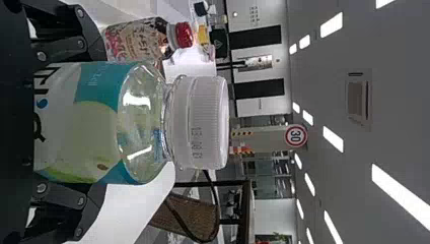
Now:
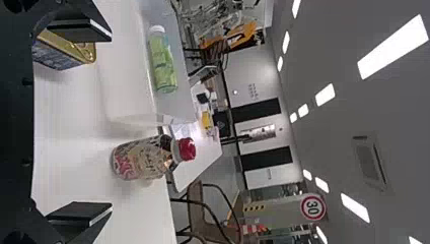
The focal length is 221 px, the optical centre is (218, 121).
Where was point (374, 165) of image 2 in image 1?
[362, 102]
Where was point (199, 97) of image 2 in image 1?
[196, 6]
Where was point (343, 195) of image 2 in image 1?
[325, 128]
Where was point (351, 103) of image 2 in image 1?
[356, 36]
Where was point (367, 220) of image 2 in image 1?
[341, 150]
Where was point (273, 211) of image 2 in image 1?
[258, 137]
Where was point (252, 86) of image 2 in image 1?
[254, 10]
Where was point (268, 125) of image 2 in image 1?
[265, 55]
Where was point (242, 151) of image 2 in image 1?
[236, 80]
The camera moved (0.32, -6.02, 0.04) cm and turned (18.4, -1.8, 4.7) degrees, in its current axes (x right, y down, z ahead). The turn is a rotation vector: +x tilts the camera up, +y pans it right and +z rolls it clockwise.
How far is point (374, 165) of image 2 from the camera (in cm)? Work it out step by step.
Same point in image 1: (362, 102)
Lens distortion: small
Corrected for the turn = (362, 102) rotated by (-18.4, 1.8, -4.7) degrees = (375, 162)
Shift in y = 162 − 165 = -3 px, too small to triangulate
Depth ≈ 325.2 cm
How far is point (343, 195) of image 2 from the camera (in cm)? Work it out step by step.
Same point in image 1: (325, 128)
Lens distortion: small
Corrected for the turn = (325, 128) rotated by (-18.4, 1.8, -4.7) degrees = (344, 193)
Shift in y = 193 − 195 = -2 px, too small to triangulate
Depth ≈ 471.2 cm
